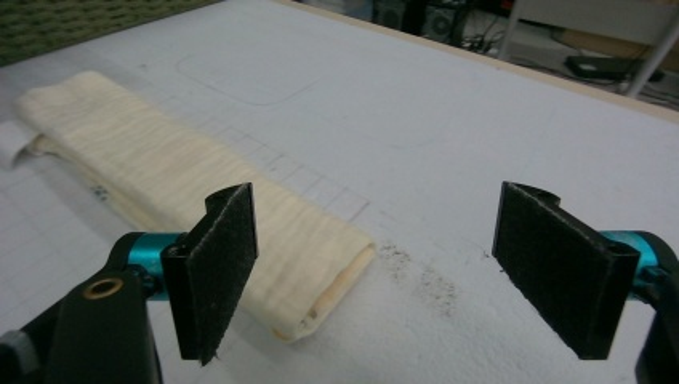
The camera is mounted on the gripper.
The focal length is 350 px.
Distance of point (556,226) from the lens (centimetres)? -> 7.9 cm
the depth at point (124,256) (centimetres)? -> 7.4 cm
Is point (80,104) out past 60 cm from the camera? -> no
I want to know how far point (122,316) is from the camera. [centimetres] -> 5.4 cm
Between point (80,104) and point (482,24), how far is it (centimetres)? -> 247.2 cm
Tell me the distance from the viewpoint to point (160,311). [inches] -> 6.8 in
